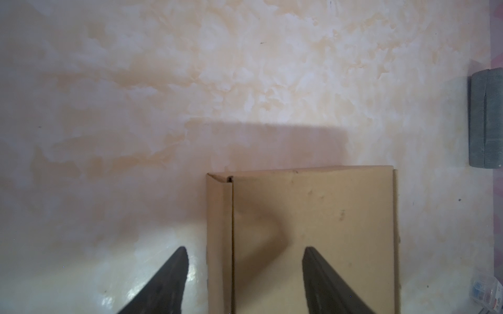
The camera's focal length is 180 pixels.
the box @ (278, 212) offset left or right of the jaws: Right: 2.1 centimeters.
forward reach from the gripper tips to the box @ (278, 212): 1.9 centimeters.
